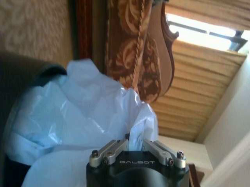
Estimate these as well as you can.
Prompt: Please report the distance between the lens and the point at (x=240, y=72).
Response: About 7.3 ft.

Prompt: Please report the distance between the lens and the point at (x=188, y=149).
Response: About 8.8 ft.

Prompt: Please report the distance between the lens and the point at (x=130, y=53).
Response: About 2.3 ft.

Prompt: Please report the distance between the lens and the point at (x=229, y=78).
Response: About 7.8 ft.

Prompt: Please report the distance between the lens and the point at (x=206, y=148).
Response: About 9.0 ft.

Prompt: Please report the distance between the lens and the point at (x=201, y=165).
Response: About 8.1 ft.

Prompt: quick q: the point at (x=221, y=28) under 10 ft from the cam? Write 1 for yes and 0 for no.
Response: 1

